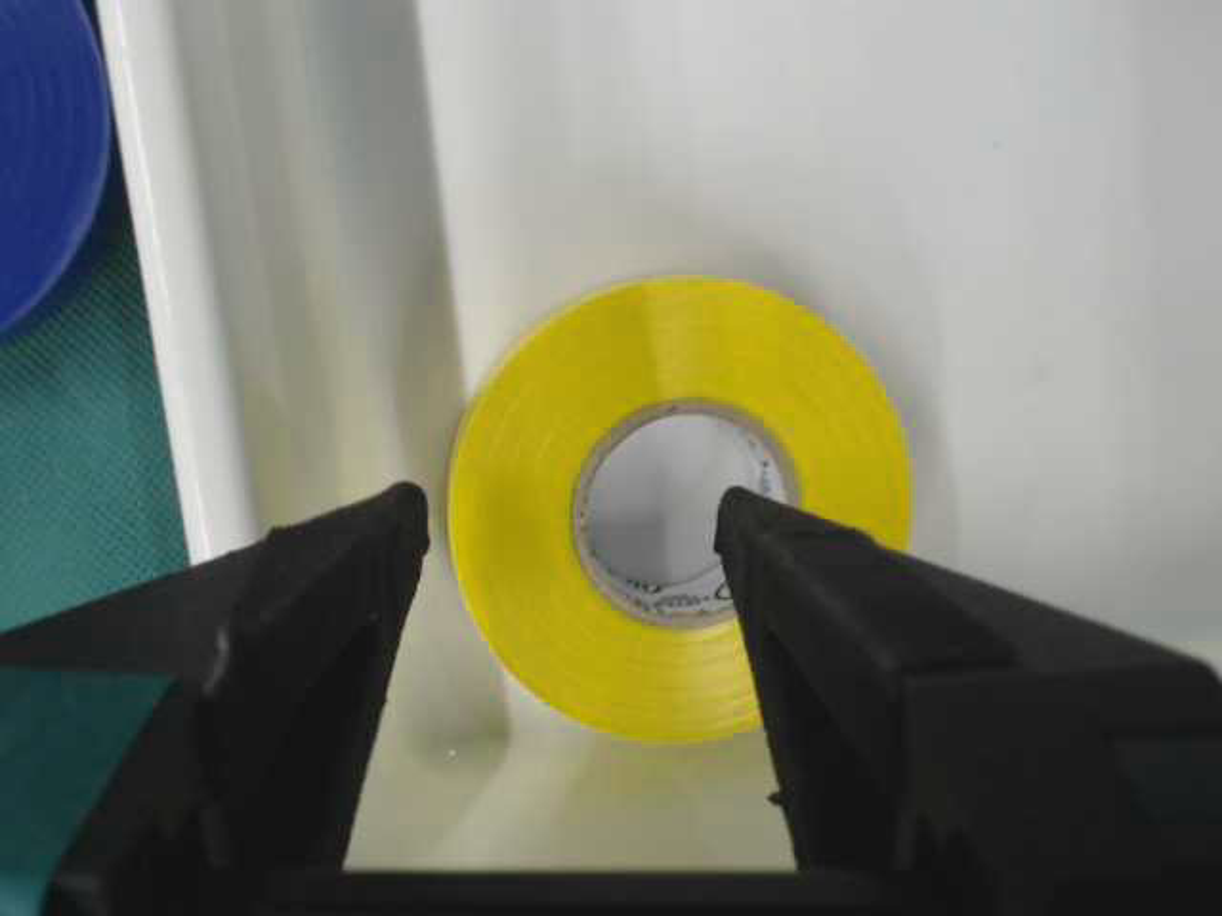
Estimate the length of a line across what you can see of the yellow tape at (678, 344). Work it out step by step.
Actual size ≈ 7.4 cm
Edge pixels: (516, 678), (819, 316)
Size in pixels = √((819 − 516)² + (678 − 316)²) = 472 px
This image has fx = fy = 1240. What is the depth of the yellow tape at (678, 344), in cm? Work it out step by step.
Depth = focal length × actual size / size in pixels = 1240 × 7.4 / 472 = 19.4 cm
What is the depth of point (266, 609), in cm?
10.2
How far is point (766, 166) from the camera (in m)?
0.208
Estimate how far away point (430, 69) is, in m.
0.197
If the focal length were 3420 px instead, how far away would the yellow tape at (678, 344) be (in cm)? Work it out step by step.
Depth = focal length × actual size / size in pixels = 3420 × 7.4 / 472 = 53.6 cm
